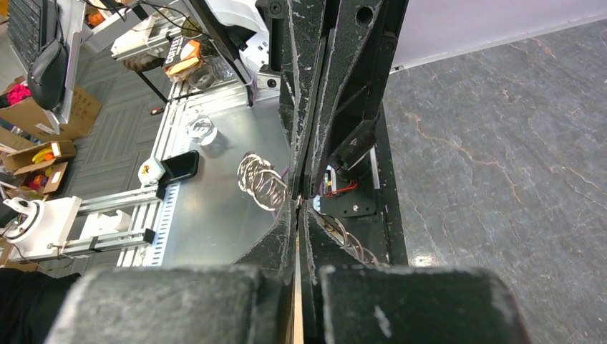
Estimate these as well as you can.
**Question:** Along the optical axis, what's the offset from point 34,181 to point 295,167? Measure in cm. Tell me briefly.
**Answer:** Roughly -225.0 centimeters.

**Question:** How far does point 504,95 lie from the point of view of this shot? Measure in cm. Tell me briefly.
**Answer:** Looks like 57.9 centimeters.

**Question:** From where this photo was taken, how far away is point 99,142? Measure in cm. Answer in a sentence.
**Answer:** That's 242.4 centimeters.

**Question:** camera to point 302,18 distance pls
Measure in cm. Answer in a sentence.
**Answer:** I'd say 13.4 centimeters.

